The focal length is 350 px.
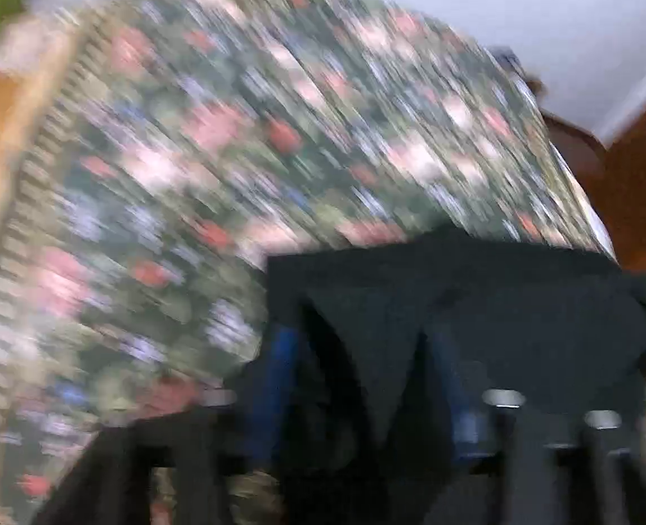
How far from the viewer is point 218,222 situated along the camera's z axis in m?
0.258

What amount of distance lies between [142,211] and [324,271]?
19.3 centimetres

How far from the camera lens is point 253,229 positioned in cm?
24.7

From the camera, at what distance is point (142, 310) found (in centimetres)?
23.7

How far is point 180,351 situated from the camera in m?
0.211

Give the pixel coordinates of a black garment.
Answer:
(502, 310)

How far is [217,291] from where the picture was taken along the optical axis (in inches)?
8.80

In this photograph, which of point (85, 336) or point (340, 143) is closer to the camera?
point (85, 336)

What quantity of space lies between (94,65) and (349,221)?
359 mm

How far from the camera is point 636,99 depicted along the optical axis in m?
1.273

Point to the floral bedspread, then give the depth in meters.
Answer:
(249,153), 0.316 meters

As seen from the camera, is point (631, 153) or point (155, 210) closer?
point (155, 210)

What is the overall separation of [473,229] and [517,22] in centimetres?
142.4

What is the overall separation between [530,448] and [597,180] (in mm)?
2206

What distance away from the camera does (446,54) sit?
0.437m

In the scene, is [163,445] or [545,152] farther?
[545,152]

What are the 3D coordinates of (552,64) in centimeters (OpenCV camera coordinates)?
(110.0, -96.9, 120.3)

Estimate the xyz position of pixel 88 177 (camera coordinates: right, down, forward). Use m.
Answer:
(-0.221, -0.074, 0.260)

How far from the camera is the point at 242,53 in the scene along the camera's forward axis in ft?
1.124
